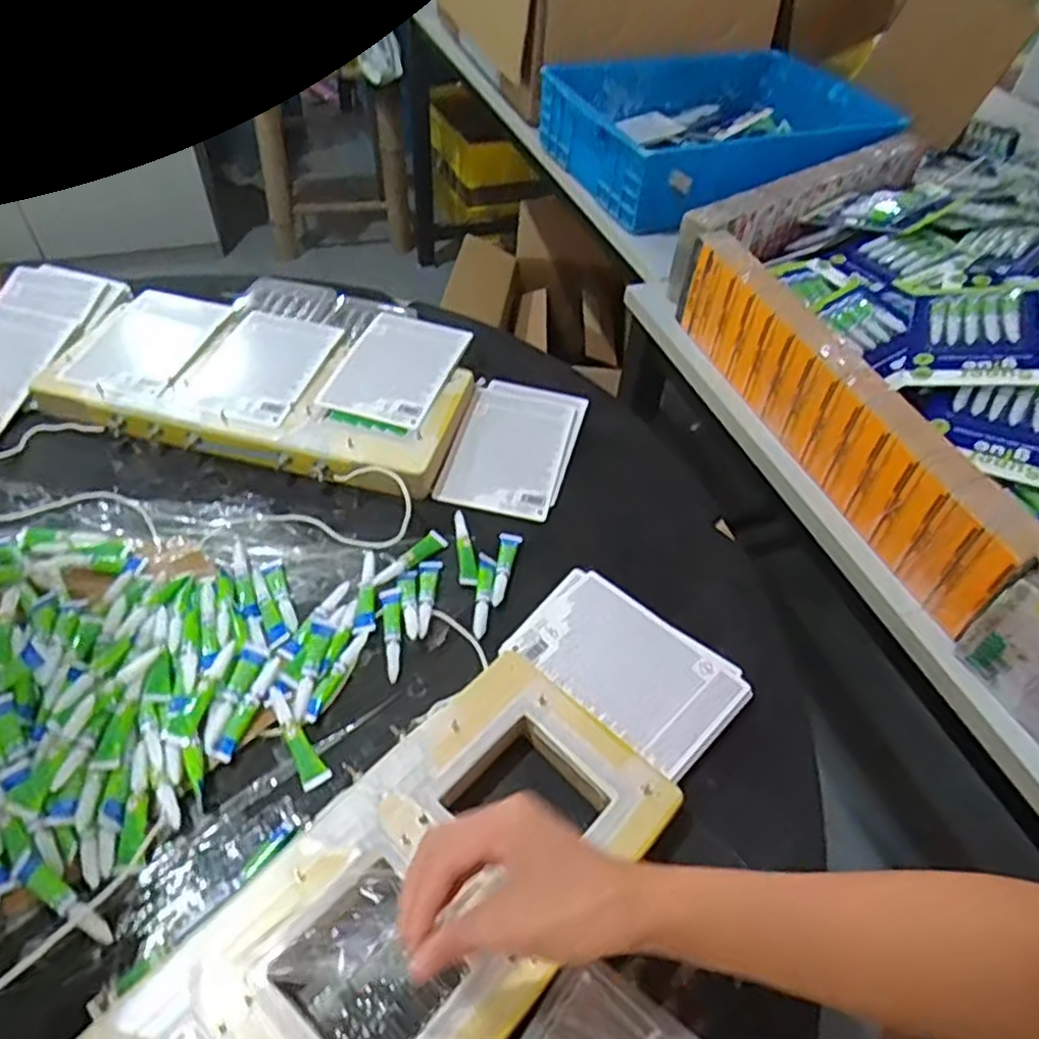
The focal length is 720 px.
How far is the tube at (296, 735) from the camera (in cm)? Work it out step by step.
Endpoints: (270, 688), (320, 786)
Real size: about 8.3 cm
Apparent size = sqrt((320 - 270)^2 + (786 - 688)^2) = 110 px
Depth = focal length * real size / apparent size = 720 * 8.3 / 110 = 54.3 cm
